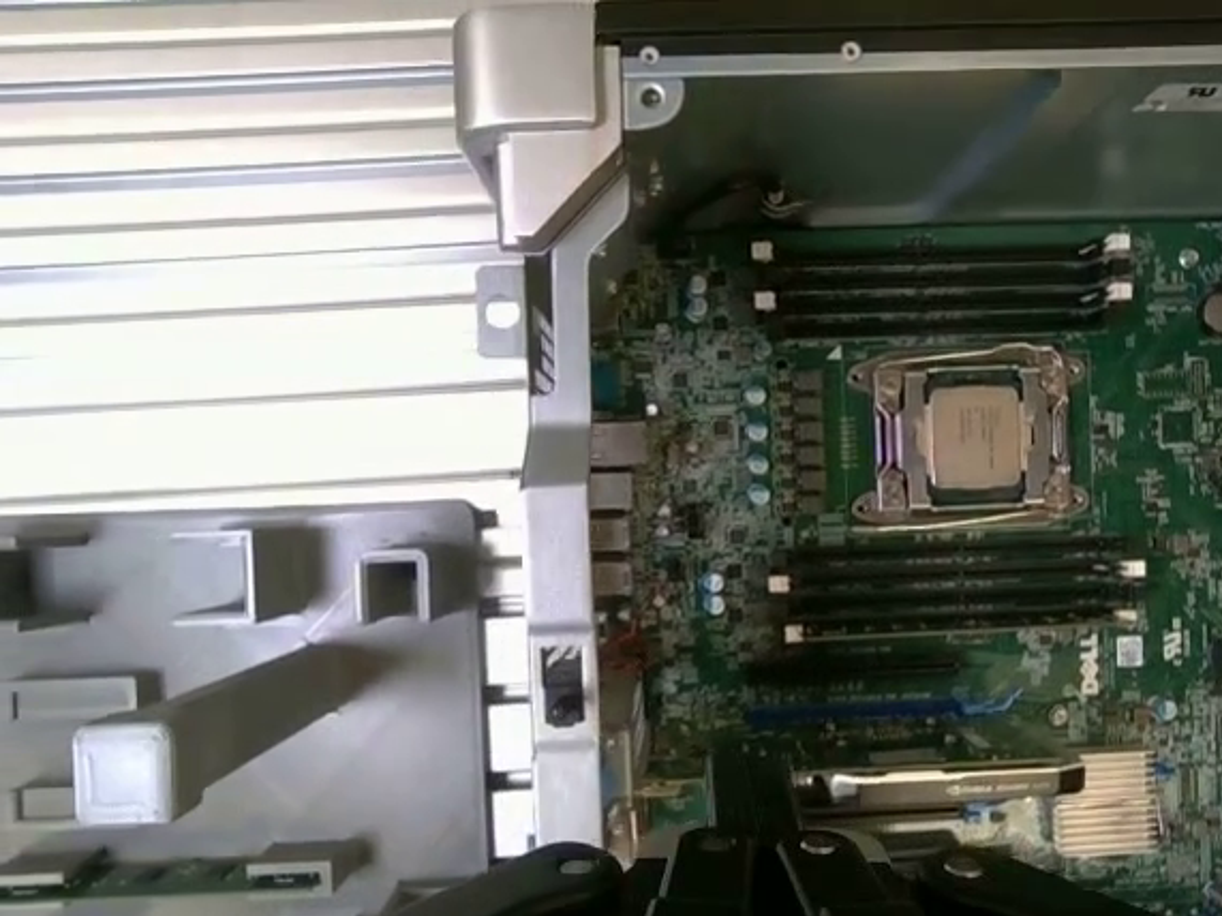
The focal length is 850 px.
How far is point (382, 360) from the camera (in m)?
0.375
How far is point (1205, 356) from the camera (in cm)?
35.8
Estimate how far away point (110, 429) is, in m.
0.375
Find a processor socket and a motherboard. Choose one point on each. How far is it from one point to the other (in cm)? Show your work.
Processor socket: at (972, 422), depth ≈ 35.2 cm
Motherboard: at (944, 497), depth ≈ 35.7 cm
Offset across the image ≈ 3.3 cm
Depth offset = 35.7 - 35.2 = 0.5 cm
Total distance = √(offset across the image² + depth offset²) = √(3.3² + 0.5²) = 3.3 cm
